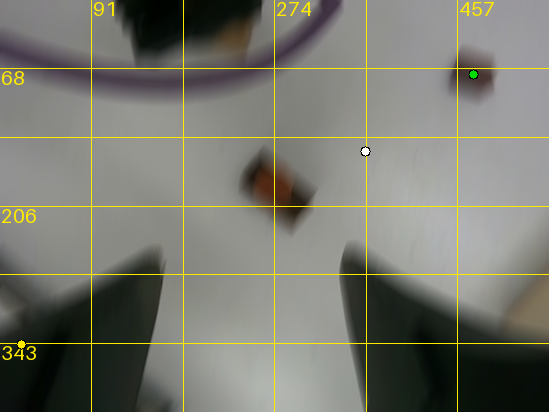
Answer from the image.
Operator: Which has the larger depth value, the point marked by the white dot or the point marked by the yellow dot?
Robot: point marked by the white dot
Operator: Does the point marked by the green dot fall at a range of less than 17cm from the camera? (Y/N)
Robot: N
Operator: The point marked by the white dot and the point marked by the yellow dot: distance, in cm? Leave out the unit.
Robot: 32.4
